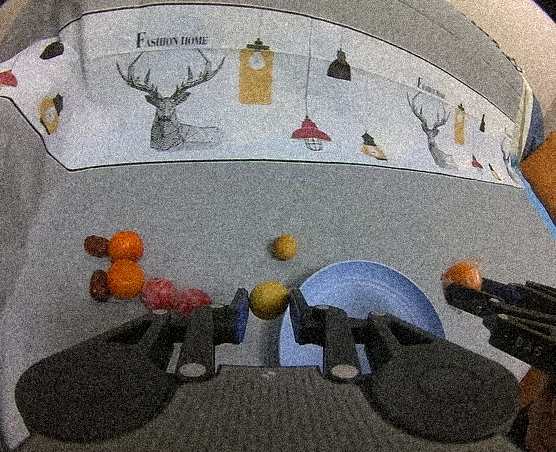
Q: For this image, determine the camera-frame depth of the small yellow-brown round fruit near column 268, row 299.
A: ~0.142 metres.
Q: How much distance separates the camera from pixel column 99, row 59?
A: ~0.298 metres.
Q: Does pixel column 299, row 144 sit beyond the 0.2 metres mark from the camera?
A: Yep.
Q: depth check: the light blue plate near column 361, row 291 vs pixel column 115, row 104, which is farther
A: Pixel column 115, row 104.
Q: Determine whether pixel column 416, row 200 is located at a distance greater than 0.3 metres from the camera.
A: Yep.
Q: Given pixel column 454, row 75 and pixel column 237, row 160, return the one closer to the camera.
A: Pixel column 237, row 160.
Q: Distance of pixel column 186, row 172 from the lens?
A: ~0.343 metres.
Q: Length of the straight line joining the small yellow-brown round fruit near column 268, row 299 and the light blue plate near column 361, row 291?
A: ~0.169 metres.
